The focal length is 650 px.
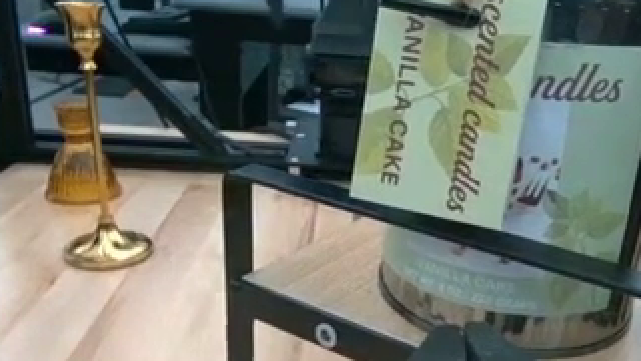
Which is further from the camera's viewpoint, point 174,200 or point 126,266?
point 174,200

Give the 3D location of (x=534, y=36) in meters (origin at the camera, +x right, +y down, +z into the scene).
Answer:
(0.042, -0.028, 0.127)

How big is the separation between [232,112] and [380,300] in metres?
1.12

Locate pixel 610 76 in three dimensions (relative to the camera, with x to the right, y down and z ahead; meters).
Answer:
(0.061, -0.022, 0.133)

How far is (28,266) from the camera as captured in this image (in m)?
0.53

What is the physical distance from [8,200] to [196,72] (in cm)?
66.0

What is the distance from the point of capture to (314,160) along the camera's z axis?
736mm

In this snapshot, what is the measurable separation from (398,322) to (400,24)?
79 mm

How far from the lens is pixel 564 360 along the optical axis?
0.523ft

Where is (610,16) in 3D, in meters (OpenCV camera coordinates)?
(0.059, -0.034, 0.129)

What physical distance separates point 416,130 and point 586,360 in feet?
0.25

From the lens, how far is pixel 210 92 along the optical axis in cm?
127.1

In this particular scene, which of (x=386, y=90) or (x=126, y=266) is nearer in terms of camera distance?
(x=386, y=90)

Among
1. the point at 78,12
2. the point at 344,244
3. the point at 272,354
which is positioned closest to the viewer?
the point at 344,244

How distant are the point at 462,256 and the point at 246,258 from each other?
70 mm

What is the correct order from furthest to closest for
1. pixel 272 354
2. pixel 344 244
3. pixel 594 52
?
pixel 272 354 → pixel 344 244 → pixel 594 52

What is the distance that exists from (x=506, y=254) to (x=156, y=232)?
498mm

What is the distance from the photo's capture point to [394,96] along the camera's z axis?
5.57 inches

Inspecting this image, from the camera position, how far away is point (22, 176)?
724 mm

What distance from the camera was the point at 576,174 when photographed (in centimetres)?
13.9

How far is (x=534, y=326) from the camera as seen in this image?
0.15 meters

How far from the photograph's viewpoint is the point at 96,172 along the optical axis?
62.8 cm

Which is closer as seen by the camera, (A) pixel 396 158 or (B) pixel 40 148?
(A) pixel 396 158
